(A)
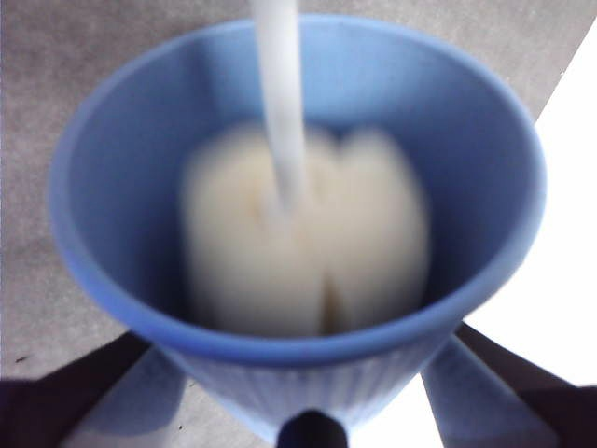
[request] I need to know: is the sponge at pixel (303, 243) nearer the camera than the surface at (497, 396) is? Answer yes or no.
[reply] no
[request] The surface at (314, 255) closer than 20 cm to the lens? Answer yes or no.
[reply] yes
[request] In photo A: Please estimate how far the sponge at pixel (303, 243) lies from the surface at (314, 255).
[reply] 0.4 cm
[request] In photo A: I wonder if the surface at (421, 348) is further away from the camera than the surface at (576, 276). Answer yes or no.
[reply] no
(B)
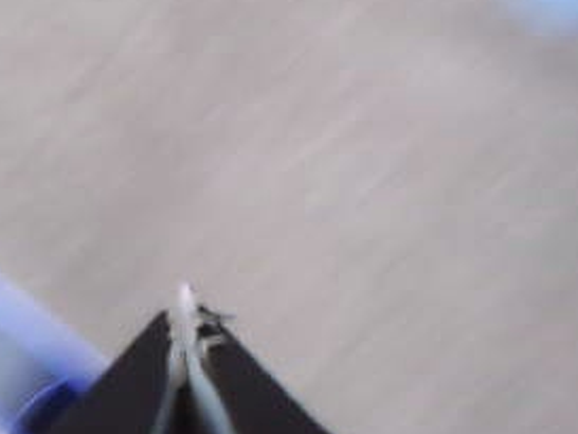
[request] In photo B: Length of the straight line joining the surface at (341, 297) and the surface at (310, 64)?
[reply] 9.2 cm
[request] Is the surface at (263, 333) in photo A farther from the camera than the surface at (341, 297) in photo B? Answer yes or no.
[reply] no
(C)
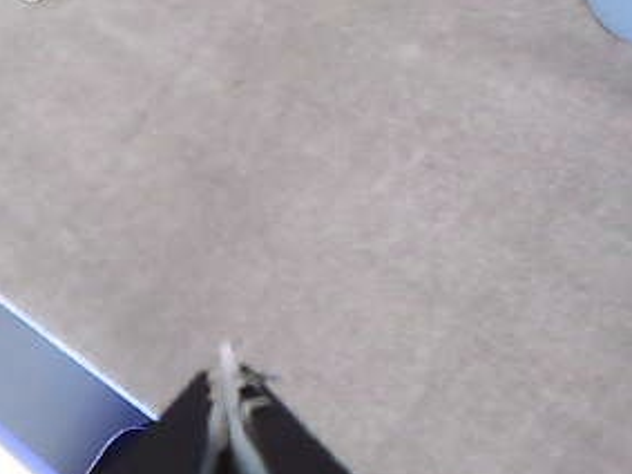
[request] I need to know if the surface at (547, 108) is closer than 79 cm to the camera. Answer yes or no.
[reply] yes
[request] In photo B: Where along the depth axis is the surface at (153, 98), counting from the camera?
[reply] 38.2 cm
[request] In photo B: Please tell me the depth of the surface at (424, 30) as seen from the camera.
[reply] 36.4 cm
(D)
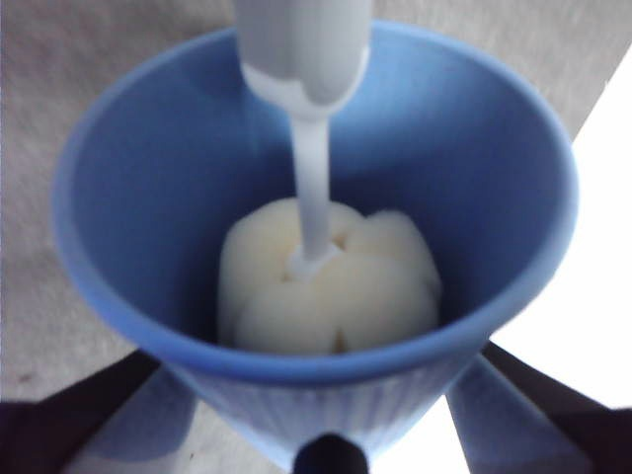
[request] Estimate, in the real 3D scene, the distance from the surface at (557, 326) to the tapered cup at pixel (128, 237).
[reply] 71.7 cm
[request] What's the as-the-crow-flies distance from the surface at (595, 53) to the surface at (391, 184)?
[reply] 52.0 cm
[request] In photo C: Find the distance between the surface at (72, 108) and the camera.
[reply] 40.0 cm
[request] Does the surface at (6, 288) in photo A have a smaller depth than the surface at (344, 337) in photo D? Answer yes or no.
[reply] no
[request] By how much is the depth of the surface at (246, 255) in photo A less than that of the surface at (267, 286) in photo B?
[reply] 24.6 cm
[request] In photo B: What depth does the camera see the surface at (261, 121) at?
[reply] 36.9 cm
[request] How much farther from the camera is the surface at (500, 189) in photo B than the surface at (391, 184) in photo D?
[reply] 22.8 cm
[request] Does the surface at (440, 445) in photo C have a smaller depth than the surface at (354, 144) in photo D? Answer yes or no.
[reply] no
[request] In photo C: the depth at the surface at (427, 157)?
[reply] 35.6 cm
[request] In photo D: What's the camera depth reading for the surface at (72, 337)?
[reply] 20.7 cm
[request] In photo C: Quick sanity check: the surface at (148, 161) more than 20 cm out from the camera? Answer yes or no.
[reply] yes
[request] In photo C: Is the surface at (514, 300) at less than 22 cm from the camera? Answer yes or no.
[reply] no
